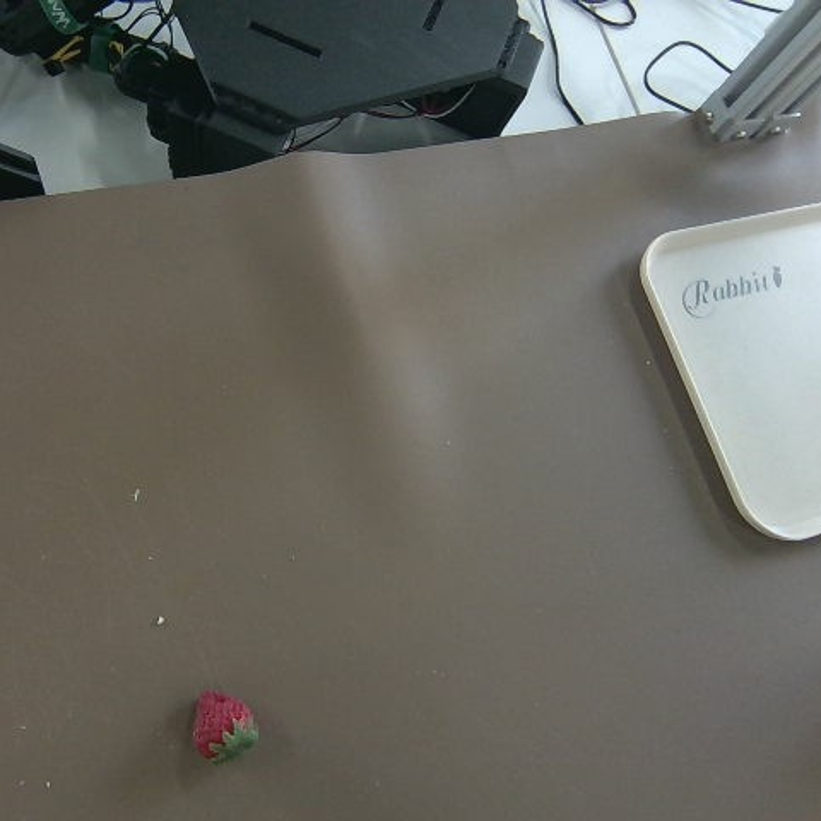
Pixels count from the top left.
How much is the width of the red strawberry? Reply in plain English.
The red strawberry measures 3.0 cm across.
depth of the red strawberry
Reply in plain English.
The red strawberry sits 39.8 cm from the camera.
